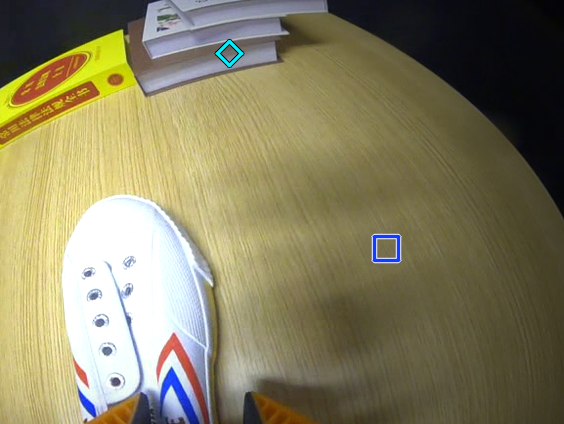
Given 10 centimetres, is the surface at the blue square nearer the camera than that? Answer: Nope
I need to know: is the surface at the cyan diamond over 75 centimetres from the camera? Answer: Nope
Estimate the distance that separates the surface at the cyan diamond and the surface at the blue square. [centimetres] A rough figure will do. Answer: Close to 27 centimetres.
